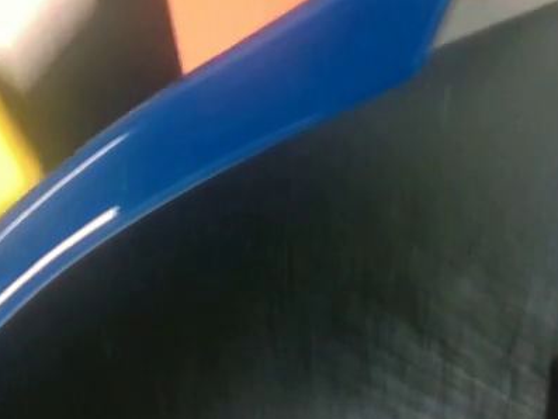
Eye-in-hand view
The range from the camera to the spot at pixel 349,231 is 251 mm.
The spot at pixel 349,231 and the spot at pixel 151,69 sit about 72 mm from each other.
The camera sees the spot at pixel 432,93 at a depth of 255 mm.
The spot at pixel 151,69 lies at roughly 240 mm from the camera.
The direct distance between the spot at pixel 406,263 and the spot at pixel 322,350 works out to 36 mm.
From the viewpoint of this photo, the spot at pixel 322,350 is 247 mm away.
The spot at pixel 406,263 has a depth from the camera of 252 mm.
Relative to the camera, the spot at pixel 350,288 sits at a depth of 250 mm.
